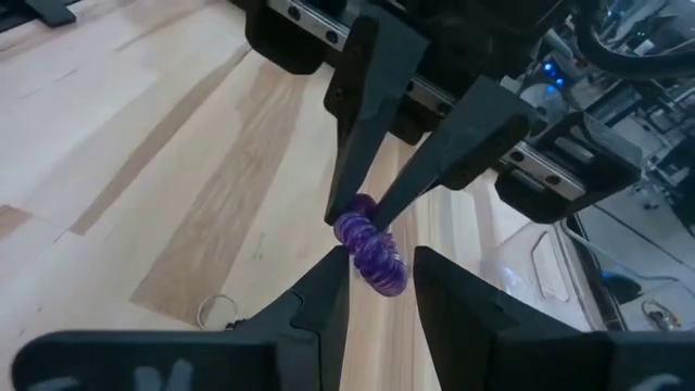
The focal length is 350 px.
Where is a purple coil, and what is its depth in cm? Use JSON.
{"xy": [382, 267], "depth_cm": 9.8}
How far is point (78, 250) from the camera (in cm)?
20.7
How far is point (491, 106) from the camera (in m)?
0.129
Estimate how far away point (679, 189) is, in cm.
357.4
